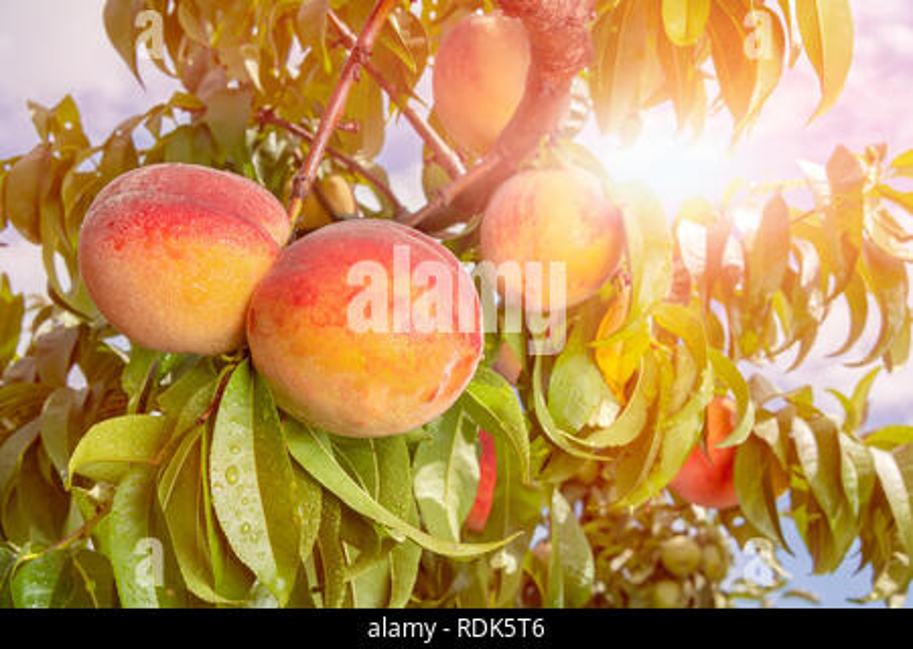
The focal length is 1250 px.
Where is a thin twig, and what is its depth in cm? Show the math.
Pixel: (404, 106)
Endpoints: (327, 13), (461, 175)
Apparent size = √((461 − 327)² + (175 − 13)²) = 210 px
Physical size ≈ 9.4 cm
Distance from the camera = focal length × physical size / apparent size = 1250 × 9.4 / 210 = 56.0 cm
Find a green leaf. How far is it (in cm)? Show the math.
Pixel: (254, 483)
Endpoints: (236, 370), (281, 603)
Apparent size = √((281 − 236)² + (603 − 370)²) = 237 px
Physical size ≈ 6.8 cm
Distance from the camera = focal length × physical size / apparent size = 1250 × 6.8 / 237 = 35.9 cm
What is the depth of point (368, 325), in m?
0.348
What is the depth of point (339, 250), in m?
0.358
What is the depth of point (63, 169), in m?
0.588
